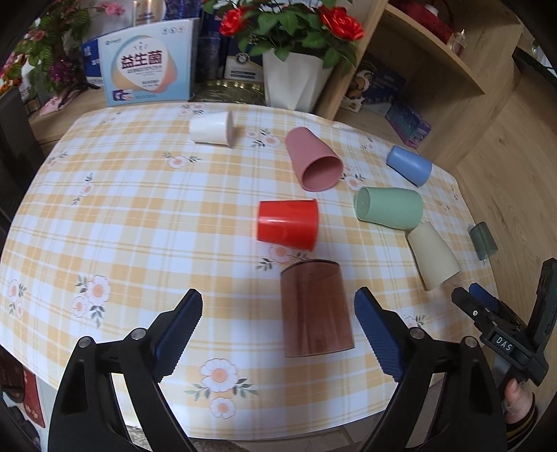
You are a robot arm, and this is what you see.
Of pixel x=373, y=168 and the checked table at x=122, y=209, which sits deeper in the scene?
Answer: Ranking pixel x=373, y=168 and the checked table at x=122, y=209 by depth, the farther comes out as pixel x=373, y=168.
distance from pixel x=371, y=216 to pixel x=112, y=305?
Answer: Pixel x=371, y=216 and pixel x=112, y=305 are 36.6 centimetres apart.
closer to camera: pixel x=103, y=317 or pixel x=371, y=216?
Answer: Between pixel x=103, y=317 and pixel x=371, y=216, the one that comes first in depth is pixel x=103, y=317.
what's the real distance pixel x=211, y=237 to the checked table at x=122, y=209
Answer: The 3D distance between pixel x=211, y=237 and the checked table at x=122, y=209 comes to 14.1 centimetres.
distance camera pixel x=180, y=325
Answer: From the viewpoint of this photo, pixel x=180, y=325 is 8.1 centimetres away.
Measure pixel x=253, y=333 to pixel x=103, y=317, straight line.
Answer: Measured in 3D, the distance from pixel x=253, y=333 to pixel x=103, y=317 is 17.8 centimetres.
